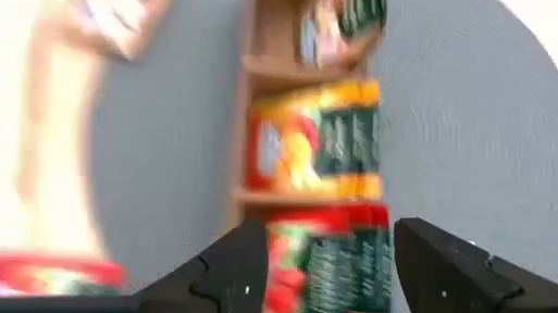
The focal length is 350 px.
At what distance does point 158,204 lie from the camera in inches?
8.98

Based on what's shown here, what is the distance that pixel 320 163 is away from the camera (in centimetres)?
18.4

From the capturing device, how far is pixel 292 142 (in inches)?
7.59

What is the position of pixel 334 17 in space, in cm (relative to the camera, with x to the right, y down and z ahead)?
(3.3, -8.1, 20.5)

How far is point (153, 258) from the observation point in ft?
0.718

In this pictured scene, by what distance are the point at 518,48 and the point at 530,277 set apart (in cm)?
29.5

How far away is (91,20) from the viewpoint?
26.2cm

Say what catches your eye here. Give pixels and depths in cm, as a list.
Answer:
- orange packet (315, 140): 18.8 cm
- red tea packet (322, 274): 16.9 cm

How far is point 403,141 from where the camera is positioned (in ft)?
0.832

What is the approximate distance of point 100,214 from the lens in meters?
0.224

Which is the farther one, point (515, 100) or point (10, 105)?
point (515, 100)

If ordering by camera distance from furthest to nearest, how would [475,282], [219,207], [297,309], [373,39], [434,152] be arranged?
[434,152] > [219,207] > [373,39] > [297,309] > [475,282]

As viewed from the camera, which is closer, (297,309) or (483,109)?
(297,309)

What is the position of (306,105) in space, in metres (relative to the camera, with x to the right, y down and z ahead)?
(0.015, -0.028, 0.196)

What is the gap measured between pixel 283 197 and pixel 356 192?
37 millimetres

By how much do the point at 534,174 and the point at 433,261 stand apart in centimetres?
23.7

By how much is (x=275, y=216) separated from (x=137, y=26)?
0.592 feet

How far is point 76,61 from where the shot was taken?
0.828 ft
